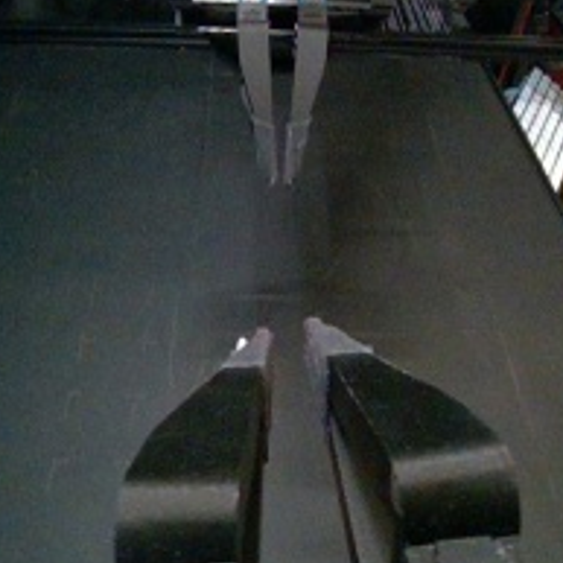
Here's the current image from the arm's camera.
Which object lies further away from the lens, the surface at (27, 395) or the surface at (202, 100)? The surface at (202, 100)
Which object lies further away from the lens, the surface at (97, 474) or the surface at (441, 27)? The surface at (441, 27)
Which object lies further away from the lens, the surface at (214, 354) or the surface at (51, 500)? The surface at (214, 354)
how far apart the surface at (214, 354) and the surface at (441, 27) 54.4 cm
How far is the surface at (27, 471) from where the picture was taken? 31.0 cm
Based on this photo, what's the distance between the surface at (27, 471) and the surface at (97, 474)? 4.8 cm
How long would a straight line from the surface at (51, 500) to the surface at (27, 395) be? 6.9 cm
